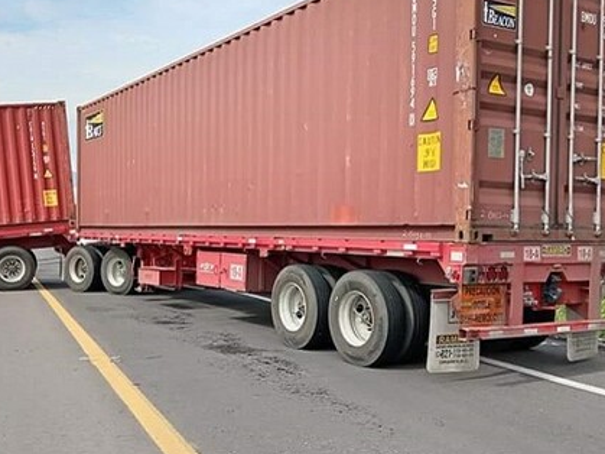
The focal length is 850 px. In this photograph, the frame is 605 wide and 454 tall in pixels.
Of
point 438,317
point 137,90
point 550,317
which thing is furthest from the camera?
point 137,90

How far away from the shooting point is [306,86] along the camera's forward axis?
9.70 metres

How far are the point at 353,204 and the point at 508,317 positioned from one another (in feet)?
6.60

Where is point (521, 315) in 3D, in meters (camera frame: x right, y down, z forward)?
(2.00, 0.81, 7.94)

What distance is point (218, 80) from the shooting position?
38.3ft

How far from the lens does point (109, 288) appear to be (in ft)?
53.6

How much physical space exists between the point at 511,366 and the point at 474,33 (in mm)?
3290

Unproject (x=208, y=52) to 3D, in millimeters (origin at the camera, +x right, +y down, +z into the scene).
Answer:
(-1336, -2480, 11942)

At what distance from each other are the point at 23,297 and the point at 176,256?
3.96 metres

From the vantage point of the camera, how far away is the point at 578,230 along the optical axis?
27.8 ft

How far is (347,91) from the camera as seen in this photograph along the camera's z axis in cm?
902

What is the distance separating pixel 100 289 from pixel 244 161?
7.65 metres

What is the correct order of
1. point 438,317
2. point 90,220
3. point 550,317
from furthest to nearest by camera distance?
point 90,220 → point 550,317 → point 438,317

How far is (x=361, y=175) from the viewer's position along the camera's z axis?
881 cm

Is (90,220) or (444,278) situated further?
(90,220)

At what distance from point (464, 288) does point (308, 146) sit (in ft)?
9.37

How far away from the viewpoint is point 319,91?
9471mm

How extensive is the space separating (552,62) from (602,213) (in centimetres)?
164

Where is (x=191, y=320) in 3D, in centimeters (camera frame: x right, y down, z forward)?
(-161, 135, 1219)

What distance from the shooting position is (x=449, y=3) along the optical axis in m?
7.73

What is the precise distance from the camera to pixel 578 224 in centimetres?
848

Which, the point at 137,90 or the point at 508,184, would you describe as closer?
the point at 508,184

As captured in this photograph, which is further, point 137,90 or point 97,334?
point 137,90
